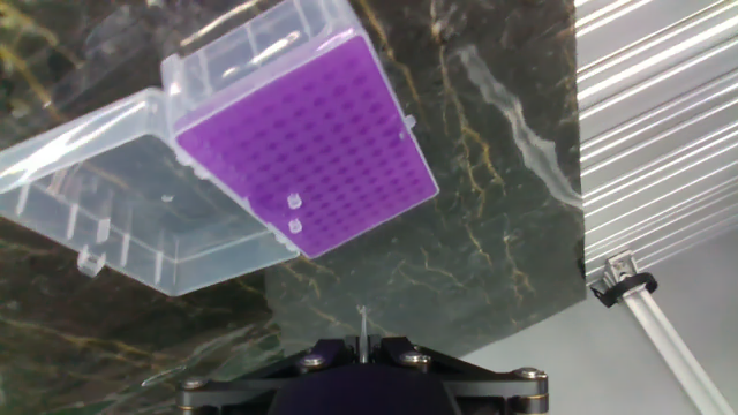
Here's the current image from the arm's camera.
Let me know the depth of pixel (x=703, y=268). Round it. Pixel (x=703, y=268) sits about 29 in away.
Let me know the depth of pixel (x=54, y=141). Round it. Pixel (x=54, y=141) sits about 8 in away.
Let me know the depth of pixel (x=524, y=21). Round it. Pixel (x=524, y=21) sits about 10 in away.
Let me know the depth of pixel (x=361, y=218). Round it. Pixel (x=361, y=218) sits about 11 in away.
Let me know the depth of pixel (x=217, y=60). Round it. Pixel (x=217, y=60) sits about 8 in away.
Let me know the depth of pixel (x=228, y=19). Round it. Pixel (x=228, y=19) sits about 8 in away.
